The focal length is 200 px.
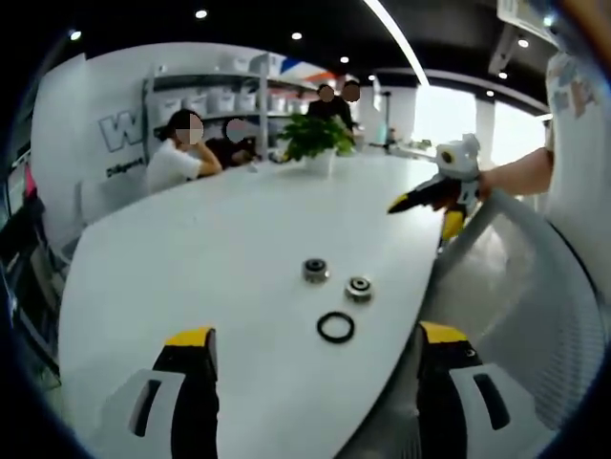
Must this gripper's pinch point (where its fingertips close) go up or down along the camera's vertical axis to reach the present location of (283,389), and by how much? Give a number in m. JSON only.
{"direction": "down", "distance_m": 0.103}

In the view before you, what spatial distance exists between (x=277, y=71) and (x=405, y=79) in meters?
3.60

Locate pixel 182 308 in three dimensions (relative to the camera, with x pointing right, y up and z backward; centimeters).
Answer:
(-19.9, -11.3, -25.2)

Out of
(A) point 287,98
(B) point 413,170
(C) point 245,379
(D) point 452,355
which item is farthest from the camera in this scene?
(A) point 287,98

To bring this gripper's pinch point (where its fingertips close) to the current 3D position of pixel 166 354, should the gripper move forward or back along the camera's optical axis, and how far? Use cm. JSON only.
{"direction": "back", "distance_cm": 5.1}

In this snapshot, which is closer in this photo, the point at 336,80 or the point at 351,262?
the point at 351,262

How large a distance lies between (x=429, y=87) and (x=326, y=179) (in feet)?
16.67

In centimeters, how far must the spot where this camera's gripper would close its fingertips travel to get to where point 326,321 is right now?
14.4

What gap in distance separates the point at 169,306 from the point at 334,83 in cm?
482.1

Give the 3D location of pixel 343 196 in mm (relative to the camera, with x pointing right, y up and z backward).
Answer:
(105, 130, -670)

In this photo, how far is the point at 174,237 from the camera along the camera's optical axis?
0.44 meters

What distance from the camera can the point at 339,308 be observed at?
26.7 cm

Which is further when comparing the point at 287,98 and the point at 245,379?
the point at 287,98

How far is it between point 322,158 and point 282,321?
0.85 meters

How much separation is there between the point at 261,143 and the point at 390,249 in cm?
259.1

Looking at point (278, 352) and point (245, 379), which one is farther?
point (278, 352)

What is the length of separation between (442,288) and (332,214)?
0.33 meters

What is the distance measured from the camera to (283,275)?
12.89 inches

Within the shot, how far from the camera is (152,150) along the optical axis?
146.8cm

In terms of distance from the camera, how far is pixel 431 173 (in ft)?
3.76

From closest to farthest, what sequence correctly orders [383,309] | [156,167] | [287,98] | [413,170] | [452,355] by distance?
[452,355], [383,309], [156,167], [413,170], [287,98]

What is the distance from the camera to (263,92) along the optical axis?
6.757ft

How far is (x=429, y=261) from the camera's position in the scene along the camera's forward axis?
351mm

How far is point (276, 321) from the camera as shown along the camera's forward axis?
0.25 meters

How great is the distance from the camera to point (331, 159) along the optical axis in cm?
95.4

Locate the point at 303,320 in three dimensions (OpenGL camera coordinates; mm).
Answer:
(-12, -112, -250)

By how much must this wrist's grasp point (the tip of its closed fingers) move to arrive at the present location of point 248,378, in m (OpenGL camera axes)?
(-0.073, -0.098, -0.059)
